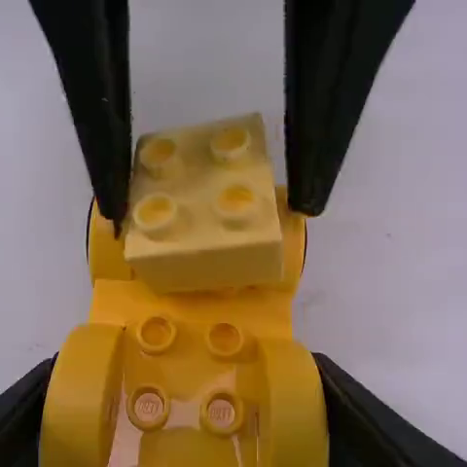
**Question:** how far away is the yellow build @ (197, 378) from the camera in this shot
Measure in centimetres. A rough figure will do.
**Answer:** ~8 cm

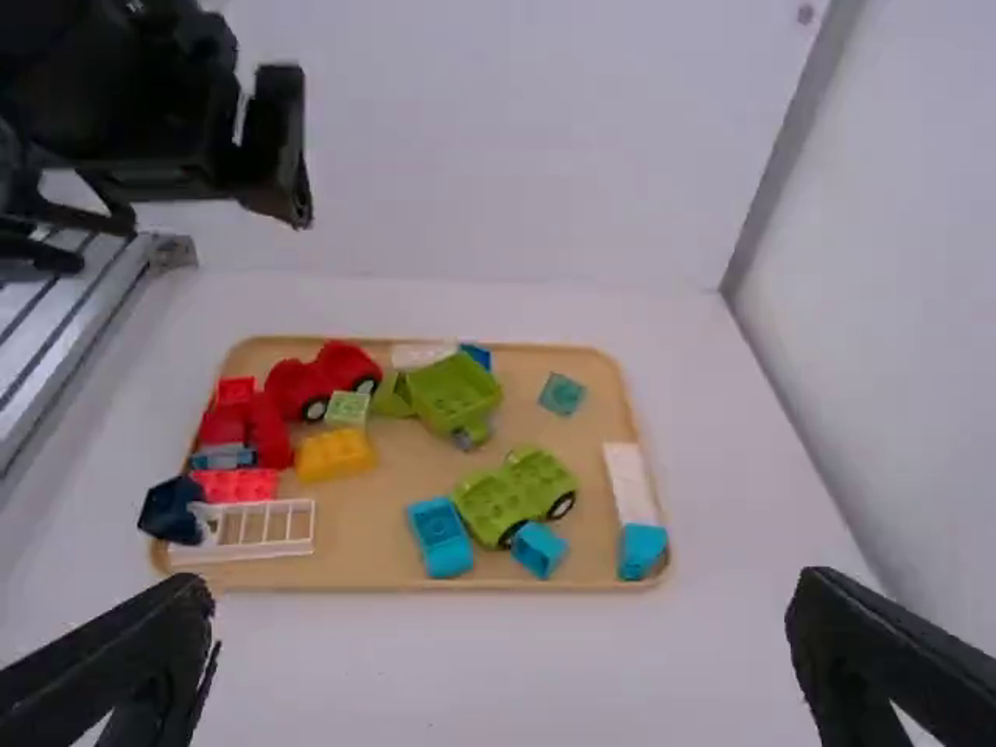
**Question:** how far away is the wooden tray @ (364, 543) from the camera in this shot
Measure in centimetres. A rough figure will do.
**Answer:** ~45 cm

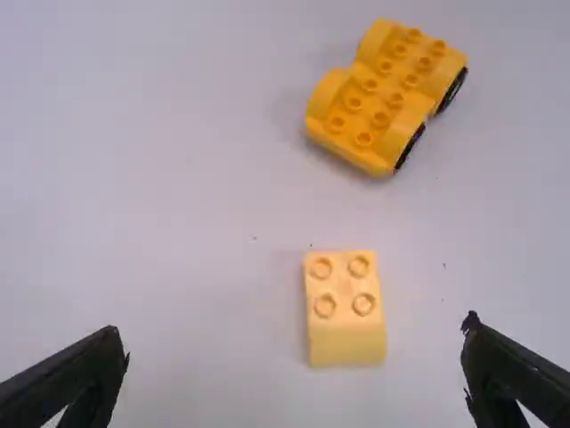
**Question:** how far away is the yellow brick @ (345, 316) from the camera in this shot
Measure in centimetres. A rough figure will do.
**Answer:** ~14 cm

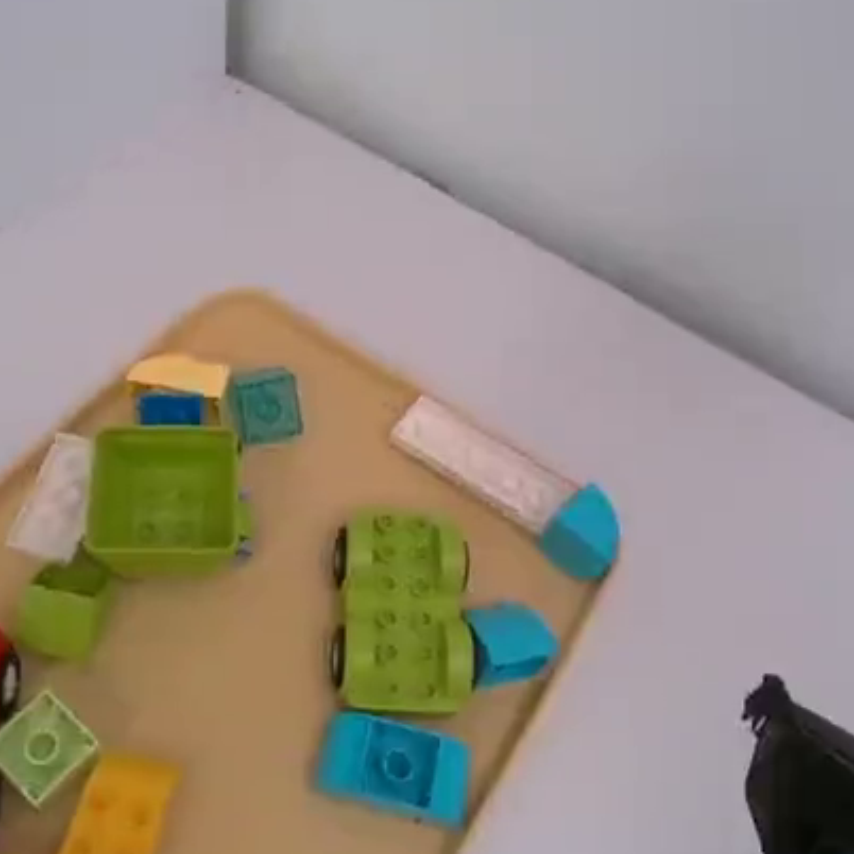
**Question:** how far away is the yellow LEGO block @ (111, 838) from the camera in this shot
Measure in centimetres. A rough figure will do.
**Answer:** ~31 cm

